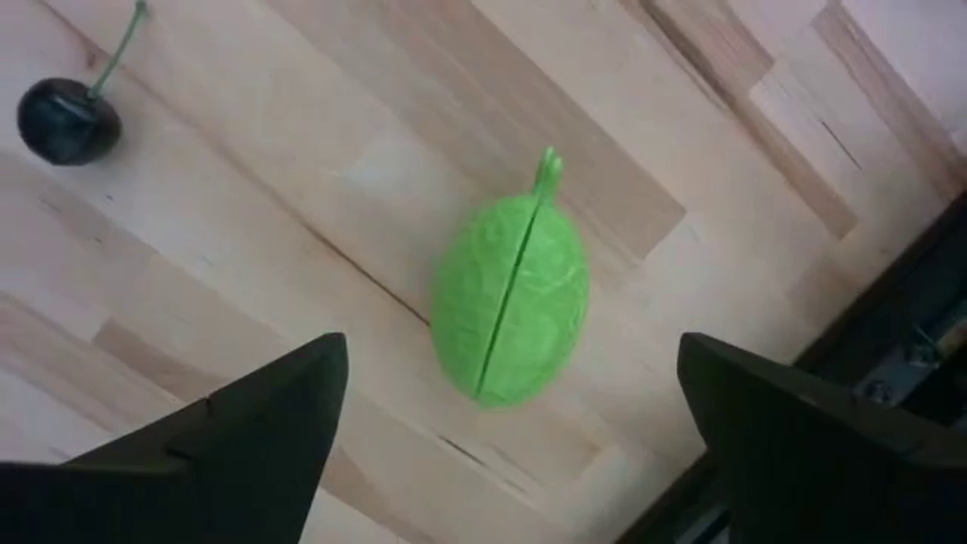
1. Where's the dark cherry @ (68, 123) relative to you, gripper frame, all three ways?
left 130 millimetres / up 46 millimetres / forward 51 millimetres
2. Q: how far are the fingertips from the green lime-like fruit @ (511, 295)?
33 millimetres
